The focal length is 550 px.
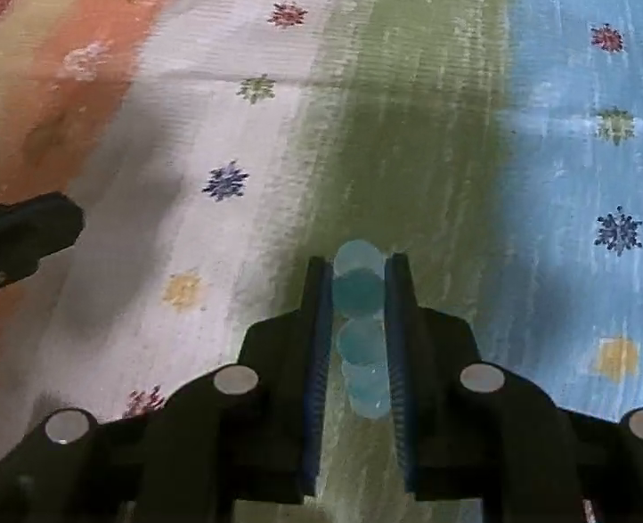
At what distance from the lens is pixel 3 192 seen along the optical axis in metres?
0.30

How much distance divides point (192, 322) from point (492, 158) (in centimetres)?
16.0

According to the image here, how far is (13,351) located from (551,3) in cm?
35.6

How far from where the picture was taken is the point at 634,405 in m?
0.20

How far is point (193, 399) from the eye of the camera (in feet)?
0.25

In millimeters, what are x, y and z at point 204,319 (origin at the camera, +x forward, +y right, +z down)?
(246, -53, 28)

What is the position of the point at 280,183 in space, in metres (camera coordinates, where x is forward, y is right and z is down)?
(0.265, -0.020, -0.038)

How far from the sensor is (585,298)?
21.6 cm

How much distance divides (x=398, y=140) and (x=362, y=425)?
0.445ft

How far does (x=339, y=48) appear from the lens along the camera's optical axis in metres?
0.29

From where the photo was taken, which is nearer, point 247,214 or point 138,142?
point 247,214

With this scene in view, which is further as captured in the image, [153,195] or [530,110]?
[153,195]

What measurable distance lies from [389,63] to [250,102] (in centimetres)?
7.8

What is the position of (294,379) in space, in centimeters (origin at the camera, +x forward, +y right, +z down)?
(8.2, -0.4, 1.8)

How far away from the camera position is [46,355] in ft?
0.82

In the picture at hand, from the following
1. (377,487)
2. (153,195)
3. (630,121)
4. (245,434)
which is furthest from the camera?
(153,195)

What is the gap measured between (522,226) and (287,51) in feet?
0.54

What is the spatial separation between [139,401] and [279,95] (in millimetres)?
172

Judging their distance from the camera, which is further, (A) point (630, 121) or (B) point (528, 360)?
(A) point (630, 121)

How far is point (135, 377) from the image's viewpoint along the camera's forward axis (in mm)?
240

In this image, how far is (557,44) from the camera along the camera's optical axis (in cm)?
26.1

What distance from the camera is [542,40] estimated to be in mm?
264

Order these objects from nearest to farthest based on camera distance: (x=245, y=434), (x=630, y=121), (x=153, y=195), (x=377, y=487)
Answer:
(x=245, y=434) < (x=377, y=487) < (x=630, y=121) < (x=153, y=195)
